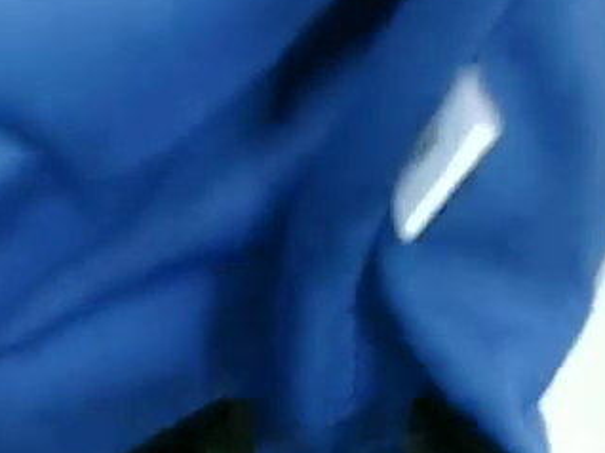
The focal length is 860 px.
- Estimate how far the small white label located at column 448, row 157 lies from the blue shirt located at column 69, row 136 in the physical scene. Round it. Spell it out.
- five centimetres
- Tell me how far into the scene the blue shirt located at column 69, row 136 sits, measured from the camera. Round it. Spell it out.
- twelve centimetres
